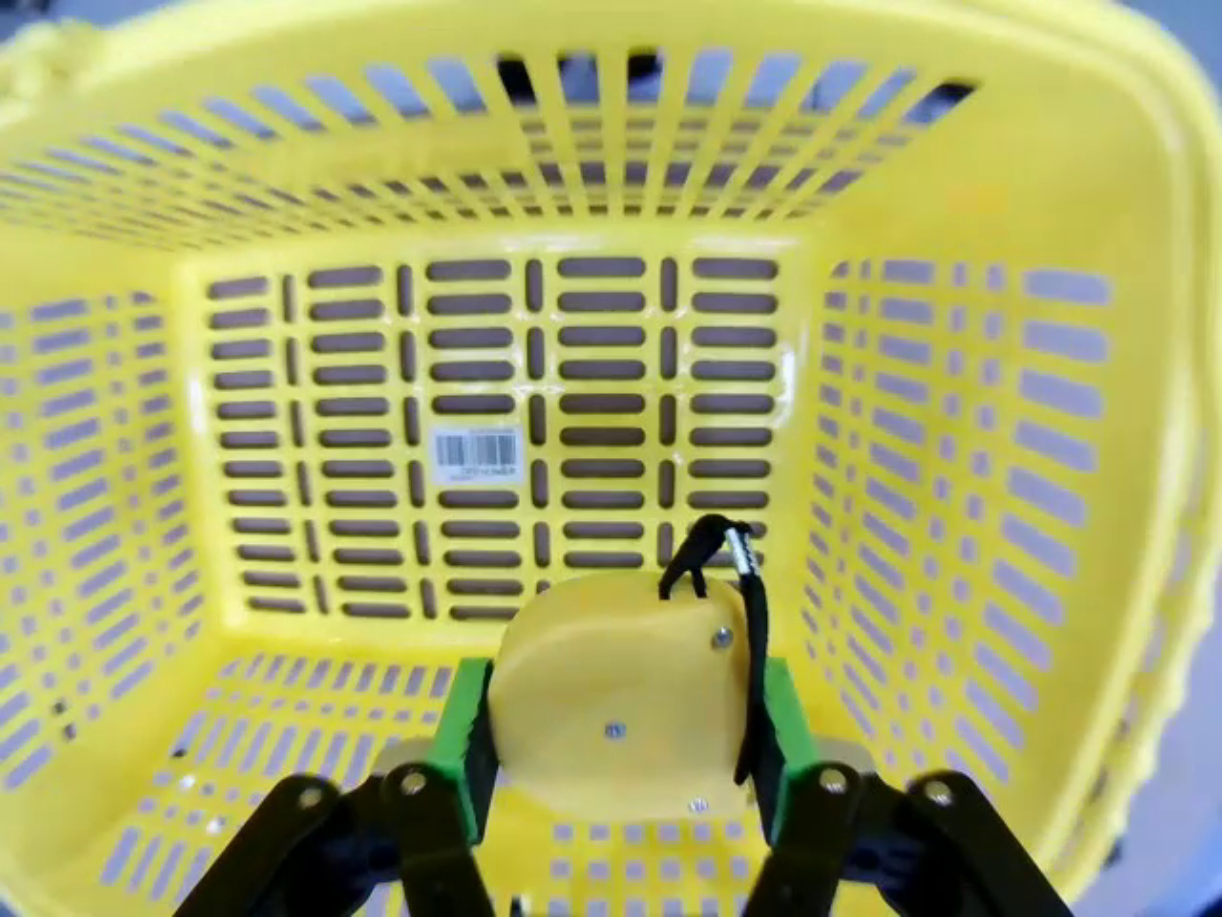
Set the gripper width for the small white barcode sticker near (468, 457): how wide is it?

2.3 centimetres

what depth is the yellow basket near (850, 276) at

22.8 centimetres

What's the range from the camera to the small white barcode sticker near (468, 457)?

28.7 centimetres

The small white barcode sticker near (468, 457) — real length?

3.8 centimetres

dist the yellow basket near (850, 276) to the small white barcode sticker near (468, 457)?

16.8 centimetres

